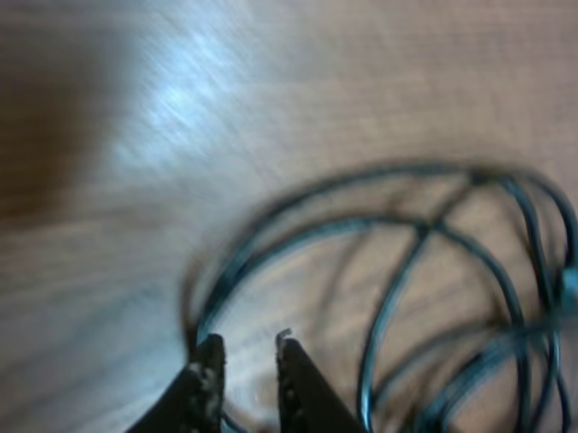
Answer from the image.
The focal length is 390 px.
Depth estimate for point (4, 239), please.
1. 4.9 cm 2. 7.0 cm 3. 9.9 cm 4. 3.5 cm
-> 3. 9.9 cm
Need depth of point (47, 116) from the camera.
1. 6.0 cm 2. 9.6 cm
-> 2. 9.6 cm
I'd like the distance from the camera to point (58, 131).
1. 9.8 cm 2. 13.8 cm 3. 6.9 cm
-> 1. 9.8 cm
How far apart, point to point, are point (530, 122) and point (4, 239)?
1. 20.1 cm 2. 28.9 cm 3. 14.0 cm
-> 1. 20.1 cm
